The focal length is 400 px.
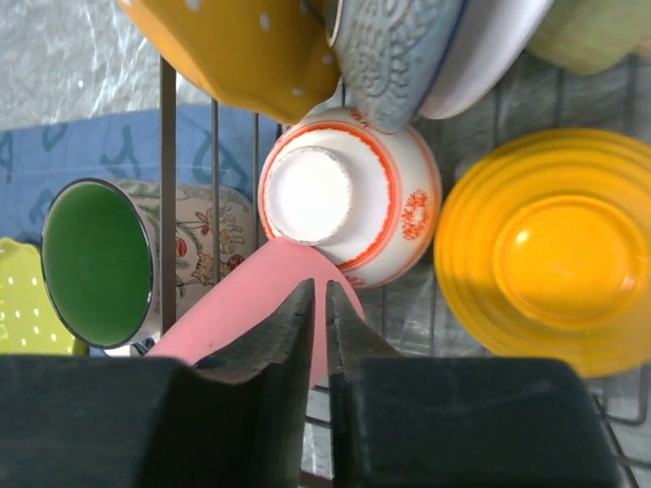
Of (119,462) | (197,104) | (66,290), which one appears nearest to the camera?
(119,462)

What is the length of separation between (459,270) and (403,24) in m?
0.128

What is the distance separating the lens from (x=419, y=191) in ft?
0.684

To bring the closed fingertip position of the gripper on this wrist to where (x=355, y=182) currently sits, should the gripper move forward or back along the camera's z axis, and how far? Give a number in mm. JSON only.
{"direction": "forward", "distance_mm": 43}

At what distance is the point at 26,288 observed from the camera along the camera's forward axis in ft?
1.440

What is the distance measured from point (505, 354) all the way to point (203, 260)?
6.97 inches

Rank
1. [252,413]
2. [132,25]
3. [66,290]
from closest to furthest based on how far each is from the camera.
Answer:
[252,413] → [66,290] → [132,25]

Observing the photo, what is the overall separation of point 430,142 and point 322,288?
0.122 metres

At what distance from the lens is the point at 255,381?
7.0 cm

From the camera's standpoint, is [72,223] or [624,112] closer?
[624,112]

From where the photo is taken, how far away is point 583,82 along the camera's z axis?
0.216 metres

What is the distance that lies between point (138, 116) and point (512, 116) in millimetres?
306

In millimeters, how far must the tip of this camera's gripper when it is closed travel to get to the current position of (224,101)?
85

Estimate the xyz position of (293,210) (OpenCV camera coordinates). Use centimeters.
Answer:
(-2.0, -1.6, 20.2)

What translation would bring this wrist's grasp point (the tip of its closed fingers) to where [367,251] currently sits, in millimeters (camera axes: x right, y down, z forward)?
(23, -13, 58)

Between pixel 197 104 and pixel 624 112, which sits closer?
pixel 624 112

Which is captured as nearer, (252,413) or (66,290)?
(252,413)

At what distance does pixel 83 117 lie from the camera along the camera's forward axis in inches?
15.38

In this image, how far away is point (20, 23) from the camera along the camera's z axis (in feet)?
1.380

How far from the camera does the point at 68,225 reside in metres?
0.258

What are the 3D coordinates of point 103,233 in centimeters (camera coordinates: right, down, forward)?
(-16.2, -0.6, 28.0)

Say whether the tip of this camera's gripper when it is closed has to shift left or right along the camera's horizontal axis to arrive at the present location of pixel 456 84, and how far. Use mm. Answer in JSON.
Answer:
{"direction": "right", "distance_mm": 45}

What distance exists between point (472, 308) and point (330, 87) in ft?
0.488

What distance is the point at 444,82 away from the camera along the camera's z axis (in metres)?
0.129

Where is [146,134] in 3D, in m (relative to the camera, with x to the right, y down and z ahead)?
(-0.164, -0.094, 0.350)

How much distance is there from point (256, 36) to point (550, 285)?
0.571ft

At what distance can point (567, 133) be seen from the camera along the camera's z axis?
0.194m
